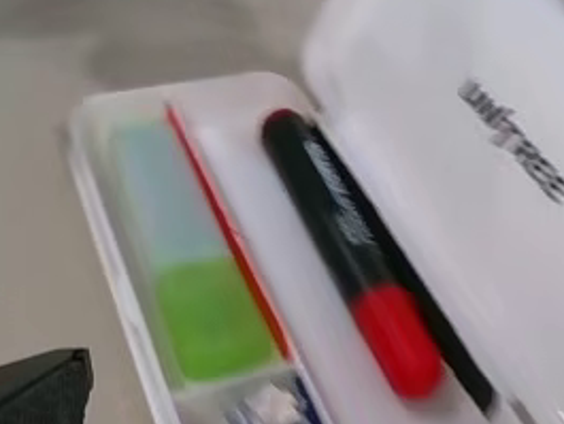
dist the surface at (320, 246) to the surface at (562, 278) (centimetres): 7.6
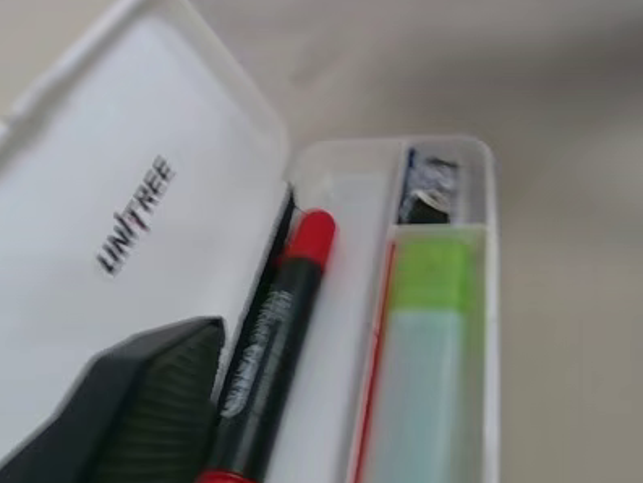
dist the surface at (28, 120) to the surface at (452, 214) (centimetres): 14.4
